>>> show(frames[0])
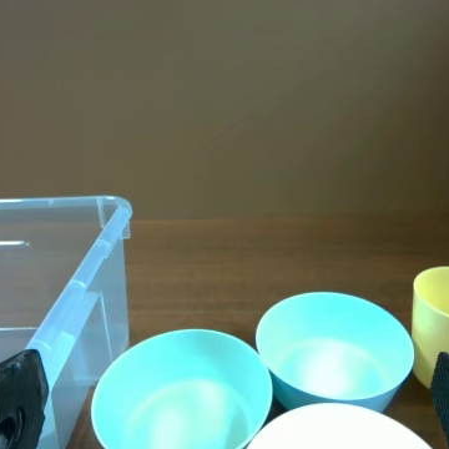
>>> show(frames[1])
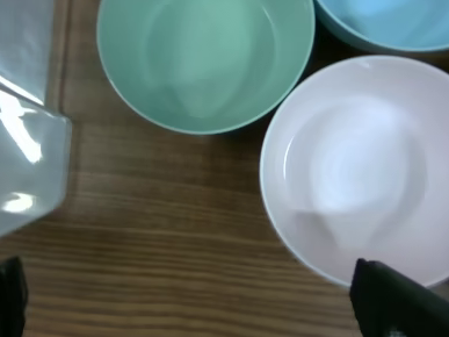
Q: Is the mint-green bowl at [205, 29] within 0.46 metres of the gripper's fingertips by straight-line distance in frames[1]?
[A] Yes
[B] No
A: A
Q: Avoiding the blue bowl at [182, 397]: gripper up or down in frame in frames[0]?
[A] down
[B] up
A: B
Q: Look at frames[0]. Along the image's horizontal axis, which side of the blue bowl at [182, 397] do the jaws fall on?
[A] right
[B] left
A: A
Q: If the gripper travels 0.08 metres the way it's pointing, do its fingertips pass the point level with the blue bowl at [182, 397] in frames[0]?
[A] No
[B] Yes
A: A
